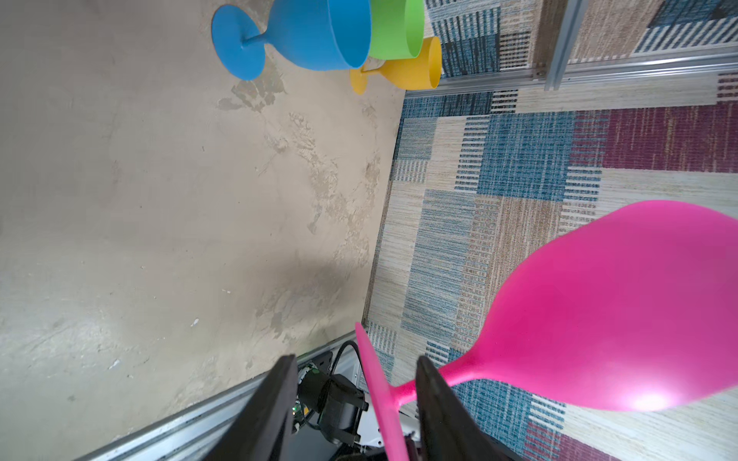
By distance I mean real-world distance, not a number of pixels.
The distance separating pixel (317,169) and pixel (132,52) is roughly 12 inches.
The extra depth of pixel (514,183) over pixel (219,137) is 14 inches.
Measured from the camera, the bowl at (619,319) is 4 inches away.
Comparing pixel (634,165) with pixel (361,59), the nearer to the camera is pixel (361,59).
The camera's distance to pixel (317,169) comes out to 20 inches.
